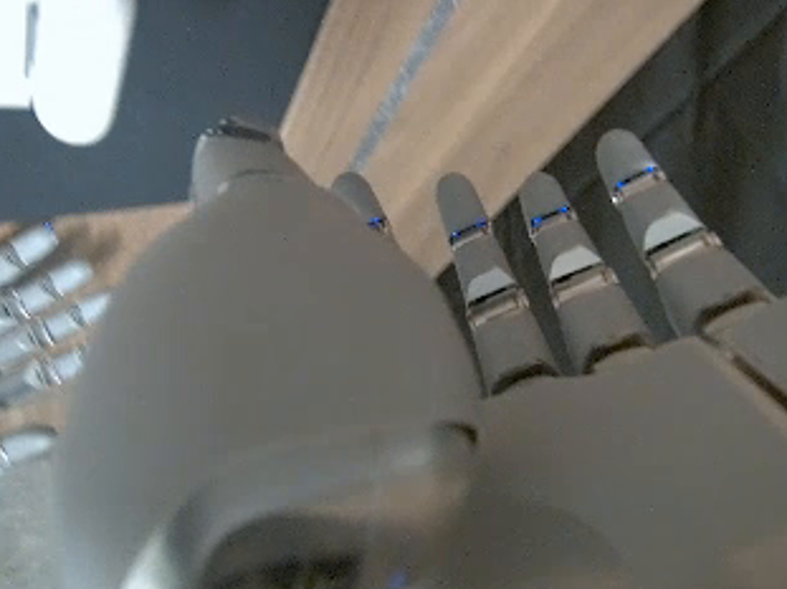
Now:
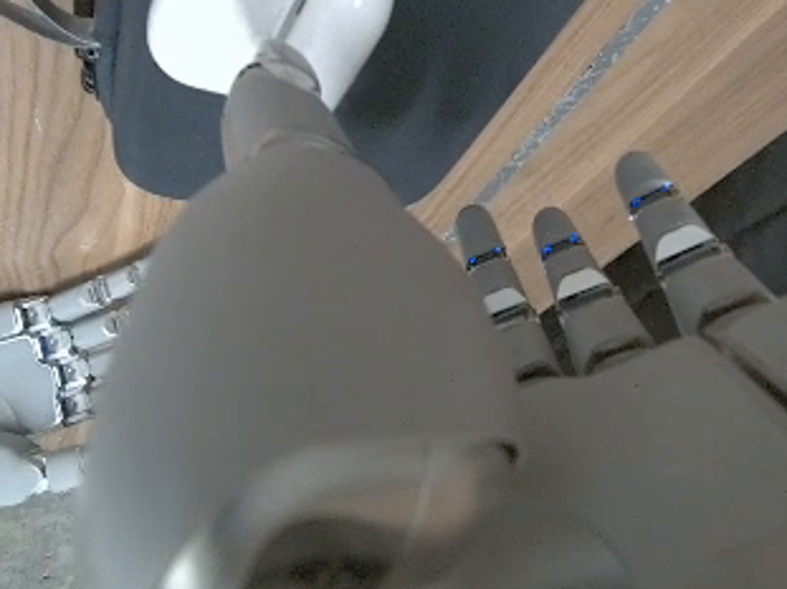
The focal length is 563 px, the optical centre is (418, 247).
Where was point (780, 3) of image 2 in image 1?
out of view
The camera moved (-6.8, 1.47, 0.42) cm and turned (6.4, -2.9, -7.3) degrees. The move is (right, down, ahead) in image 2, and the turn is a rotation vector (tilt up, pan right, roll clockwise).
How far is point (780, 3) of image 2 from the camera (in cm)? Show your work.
Same point in image 1: out of view, so can't triangulate
Estimated depth: about 35.9 cm
